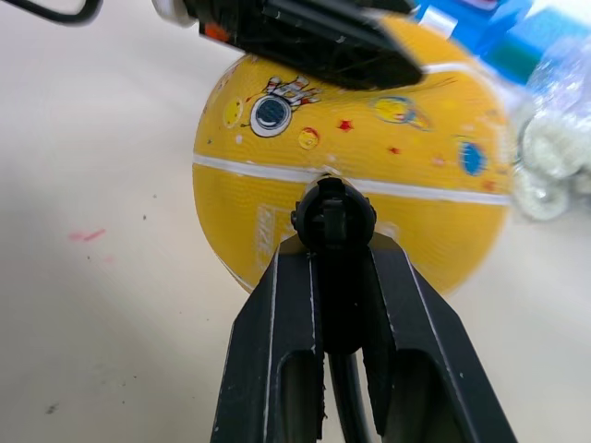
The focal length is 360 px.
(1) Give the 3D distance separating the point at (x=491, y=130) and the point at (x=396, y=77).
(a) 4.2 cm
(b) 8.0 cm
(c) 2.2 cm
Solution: a
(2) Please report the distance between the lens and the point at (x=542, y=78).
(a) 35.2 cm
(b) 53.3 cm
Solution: a
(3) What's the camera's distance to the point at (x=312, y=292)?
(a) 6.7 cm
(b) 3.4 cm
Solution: a
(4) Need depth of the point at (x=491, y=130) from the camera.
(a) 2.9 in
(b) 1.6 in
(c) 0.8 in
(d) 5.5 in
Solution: d
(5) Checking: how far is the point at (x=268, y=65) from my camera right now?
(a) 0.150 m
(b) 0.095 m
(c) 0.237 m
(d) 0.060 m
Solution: a
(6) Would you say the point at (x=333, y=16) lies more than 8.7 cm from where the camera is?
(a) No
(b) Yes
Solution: b
